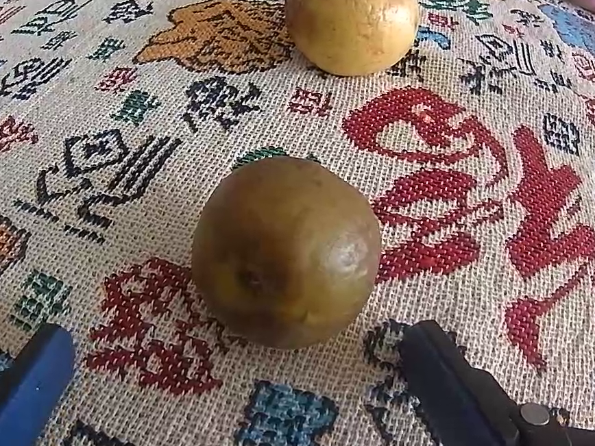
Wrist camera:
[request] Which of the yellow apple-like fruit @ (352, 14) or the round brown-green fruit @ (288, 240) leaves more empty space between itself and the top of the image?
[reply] the round brown-green fruit
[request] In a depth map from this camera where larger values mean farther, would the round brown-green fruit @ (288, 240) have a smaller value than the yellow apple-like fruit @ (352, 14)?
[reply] yes
